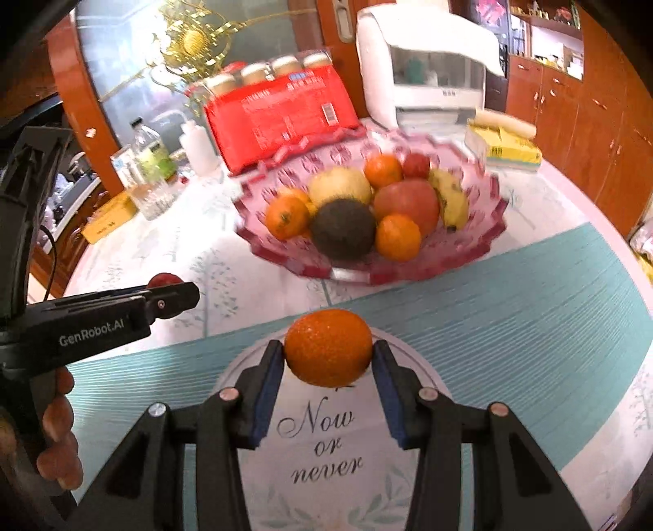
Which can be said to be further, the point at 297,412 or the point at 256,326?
the point at 256,326

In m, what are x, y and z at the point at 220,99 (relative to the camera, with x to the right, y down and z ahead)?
(-0.186, -0.317, 0.322)

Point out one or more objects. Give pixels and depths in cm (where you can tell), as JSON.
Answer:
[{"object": "pink glass fruit bowl", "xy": [482, 241]}, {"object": "dark avocado", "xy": [343, 228], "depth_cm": 19.0}, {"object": "red fruit", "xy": [163, 280], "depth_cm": 15.0}, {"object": "orange tangerine", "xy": [328, 346], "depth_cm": 10.4}]

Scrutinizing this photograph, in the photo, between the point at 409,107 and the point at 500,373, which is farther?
the point at 409,107

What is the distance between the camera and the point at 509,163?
1.061 ft

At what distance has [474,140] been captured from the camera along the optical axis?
351mm

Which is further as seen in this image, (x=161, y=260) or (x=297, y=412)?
(x=161, y=260)

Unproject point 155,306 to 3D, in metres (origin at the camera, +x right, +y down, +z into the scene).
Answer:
(-0.101, 0.015, 0.121)

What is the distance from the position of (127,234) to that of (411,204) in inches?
20.95

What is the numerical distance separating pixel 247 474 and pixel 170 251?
31.4 centimetres

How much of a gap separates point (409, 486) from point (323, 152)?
380mm

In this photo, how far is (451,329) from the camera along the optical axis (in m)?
0.193

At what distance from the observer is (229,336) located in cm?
22.0

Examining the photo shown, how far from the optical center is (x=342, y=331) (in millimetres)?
108

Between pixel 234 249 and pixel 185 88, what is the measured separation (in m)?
0.507

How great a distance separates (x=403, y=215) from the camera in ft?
0.714

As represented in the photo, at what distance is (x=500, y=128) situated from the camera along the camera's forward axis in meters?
0.301

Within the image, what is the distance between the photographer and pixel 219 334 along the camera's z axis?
22.3 cm
